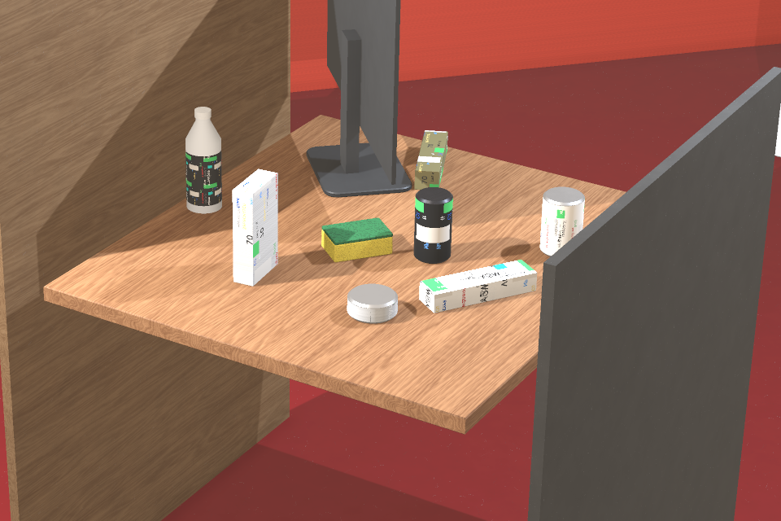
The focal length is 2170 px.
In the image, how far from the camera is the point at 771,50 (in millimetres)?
6859

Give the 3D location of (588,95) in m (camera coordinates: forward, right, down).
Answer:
(6.487, 0.592, -0.492)

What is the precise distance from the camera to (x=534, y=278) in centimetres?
372.5

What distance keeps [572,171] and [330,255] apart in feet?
7.419

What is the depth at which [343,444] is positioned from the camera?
469.1cm

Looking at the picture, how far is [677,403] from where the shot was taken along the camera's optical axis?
3793 millimetres

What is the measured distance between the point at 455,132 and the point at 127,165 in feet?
7.666

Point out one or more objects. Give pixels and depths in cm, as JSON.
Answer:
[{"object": "can", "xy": [433, 225], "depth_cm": 378.3}]

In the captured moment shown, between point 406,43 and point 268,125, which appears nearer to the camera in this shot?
point 268,125

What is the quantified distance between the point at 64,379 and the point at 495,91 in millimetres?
2774

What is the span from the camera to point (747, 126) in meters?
3.754

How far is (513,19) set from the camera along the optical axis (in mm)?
6579

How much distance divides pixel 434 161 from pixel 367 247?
0.355 metres

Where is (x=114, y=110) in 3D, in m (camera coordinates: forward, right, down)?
(3.907, -0.497, -0.270)

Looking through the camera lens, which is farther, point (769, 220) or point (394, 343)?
point (769, 220)

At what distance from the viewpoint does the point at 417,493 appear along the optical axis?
4523mm

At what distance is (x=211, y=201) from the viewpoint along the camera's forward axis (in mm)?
3976

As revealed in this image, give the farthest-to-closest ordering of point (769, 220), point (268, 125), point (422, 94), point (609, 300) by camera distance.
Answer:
point (422, 94), point (769, 220), point (268, 125), point (609, 300)
